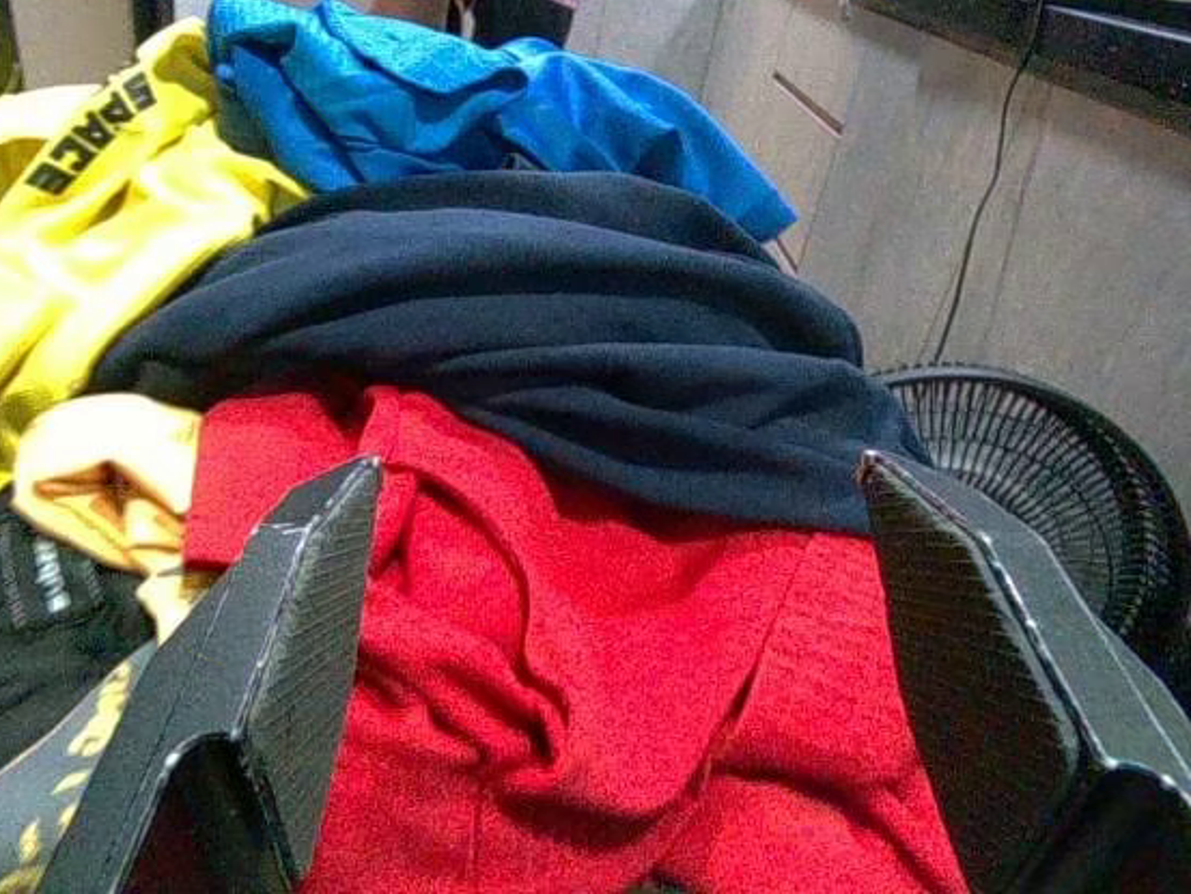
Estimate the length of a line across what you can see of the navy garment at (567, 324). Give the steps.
Real size: about 26.3 cm
Edges: (227, 256), (884, 388)
Size in pixels = sqrt((884 - 227)^2 + (388 - 256)^2) = 670 px
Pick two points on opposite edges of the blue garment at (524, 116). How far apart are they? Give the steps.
Real size: about 25.6 cm
Edges: (217, 82), (731, 140)
Size in pixels = sqrt((731 - 217)^2 + (140 - 82)^2) = 517 px
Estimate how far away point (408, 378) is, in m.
0.299
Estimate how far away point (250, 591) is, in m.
0.080
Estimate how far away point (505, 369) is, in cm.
30.1
